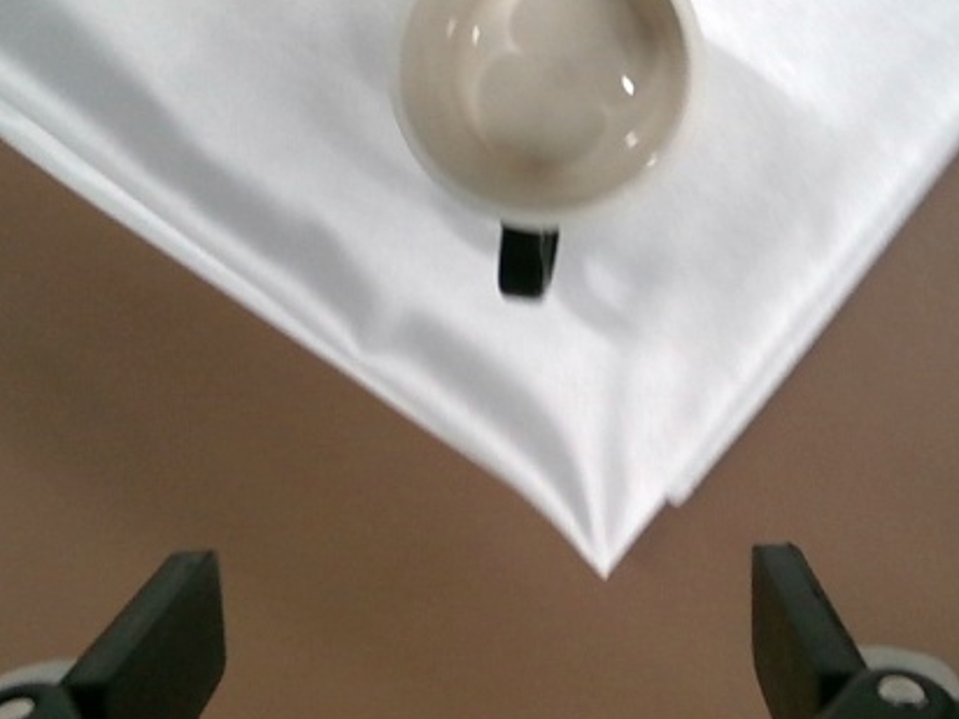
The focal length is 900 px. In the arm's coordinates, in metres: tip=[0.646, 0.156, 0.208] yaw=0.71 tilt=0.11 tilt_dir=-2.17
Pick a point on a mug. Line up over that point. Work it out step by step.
Mug: pixel (548, 66)
Where the gripper would land: (568, 309)
Gap right in the image: about -0.006 m
Gap up in the image: about 0.095 m
Image right, in the arm's axes = (cos(yaw), sin(yaw)) = (cos(0.71), sin(0.71)) = (0.758, 0.652)
Image up, in the arm's axes = (-sin(yaw), cos(yaw)) = (-0.652, 0.758)
Move = gap right * image right + gap up * image up = -0.006 * (0.758, 0.652) + 0.095 * (-0.652, 0.758) = (-0.066, 0.068) m
Goal = tip + move = (0.646, 0.156) + (-0.066, 0.068) = (0.580, 0.224) m
Length of the move = sqrt((-0.066)^2 + 0.068^2) = 0.095 m
Lined up already (within 0.02 m)? 0.095 >= 0.02, so no
